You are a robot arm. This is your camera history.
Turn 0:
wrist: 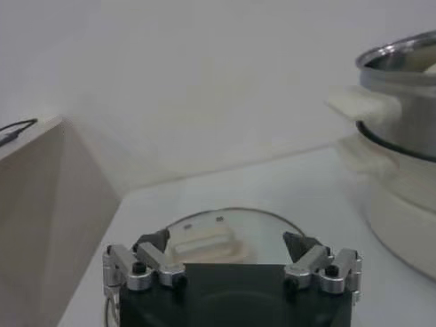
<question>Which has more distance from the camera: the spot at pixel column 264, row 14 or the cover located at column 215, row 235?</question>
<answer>the spot at pixel column 264, row 14</answer>
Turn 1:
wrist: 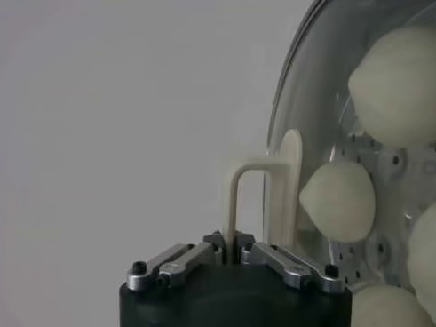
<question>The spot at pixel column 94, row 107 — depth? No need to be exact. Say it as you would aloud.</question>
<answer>forty-four centimetres</answer>
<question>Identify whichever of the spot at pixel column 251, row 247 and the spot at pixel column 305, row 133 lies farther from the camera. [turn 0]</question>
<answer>the spot at pixel column 305, row 133</answer>
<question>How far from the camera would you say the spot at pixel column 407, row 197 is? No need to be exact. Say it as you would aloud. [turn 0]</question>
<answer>twenty-nine centimetres</answer>
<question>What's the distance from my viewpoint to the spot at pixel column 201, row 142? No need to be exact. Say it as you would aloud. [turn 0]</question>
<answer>sixty-four centimetres</answer>
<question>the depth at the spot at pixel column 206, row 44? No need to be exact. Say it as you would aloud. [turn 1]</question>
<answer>forty-four centimetres</answer>
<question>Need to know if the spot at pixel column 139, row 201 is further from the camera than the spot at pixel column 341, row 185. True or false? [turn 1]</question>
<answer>true</answer>
